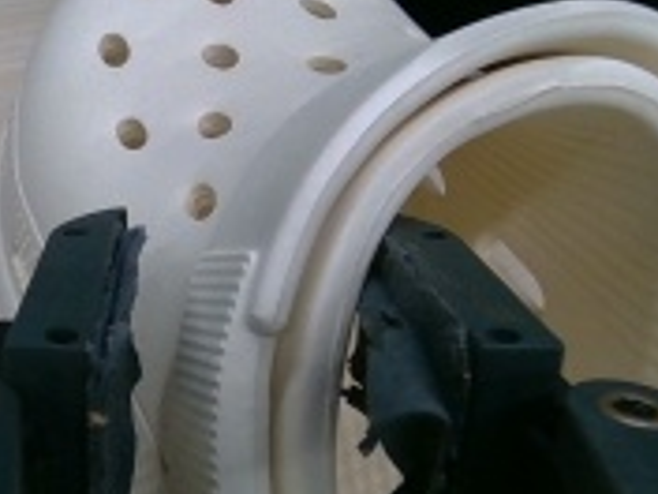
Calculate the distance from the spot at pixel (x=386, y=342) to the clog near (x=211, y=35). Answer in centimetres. Around 9.8 cm, point to point.
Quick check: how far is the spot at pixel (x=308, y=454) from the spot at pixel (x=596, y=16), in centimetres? approx 5.7 cm
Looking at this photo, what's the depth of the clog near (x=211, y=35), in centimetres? The camera is 16.4 cm from the clog near (x=211, y=35).
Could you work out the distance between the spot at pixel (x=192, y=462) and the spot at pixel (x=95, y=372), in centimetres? Roughly 1.9 cm in a straight line.
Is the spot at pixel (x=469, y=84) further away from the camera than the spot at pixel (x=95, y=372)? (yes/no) yes
